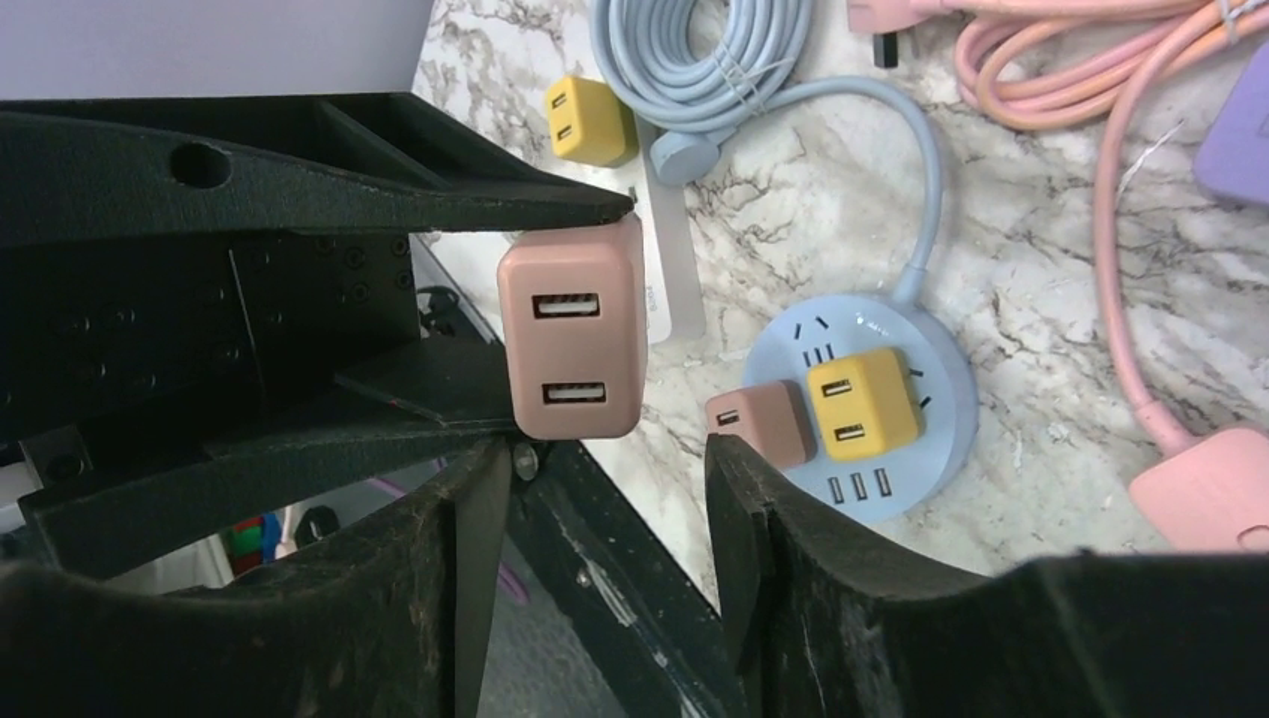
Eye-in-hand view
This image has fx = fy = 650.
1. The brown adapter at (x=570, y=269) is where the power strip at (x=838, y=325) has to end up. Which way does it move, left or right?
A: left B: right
A
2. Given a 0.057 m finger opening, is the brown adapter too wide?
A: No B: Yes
A
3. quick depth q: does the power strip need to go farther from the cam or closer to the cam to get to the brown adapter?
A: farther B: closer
B
